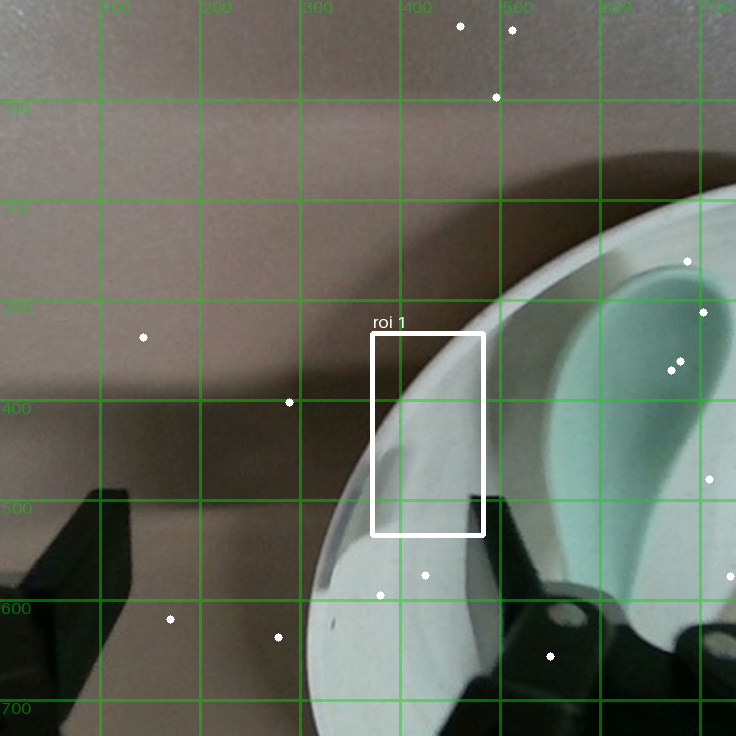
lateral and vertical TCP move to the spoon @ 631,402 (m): 0.071 to the right, 0.030 up
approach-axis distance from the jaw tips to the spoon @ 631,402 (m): 0.008
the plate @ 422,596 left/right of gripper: right
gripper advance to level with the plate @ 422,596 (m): 0.021
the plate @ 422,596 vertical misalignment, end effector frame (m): 0.020 down
